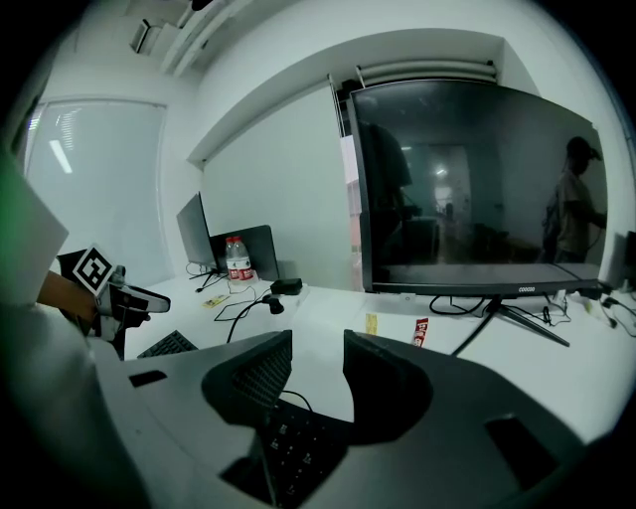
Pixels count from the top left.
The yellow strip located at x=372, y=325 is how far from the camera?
30.2 centimeters.

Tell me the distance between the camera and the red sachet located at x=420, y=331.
24.6 centimeters.

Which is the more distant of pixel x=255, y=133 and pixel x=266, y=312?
Pixel x=255, y=133.

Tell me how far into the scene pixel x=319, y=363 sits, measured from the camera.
22.8 centimeters.

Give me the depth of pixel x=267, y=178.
75.1 centimeters.

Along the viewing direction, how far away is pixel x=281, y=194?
73.6 centimeters.

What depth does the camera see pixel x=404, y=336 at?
25.3 centimeters.

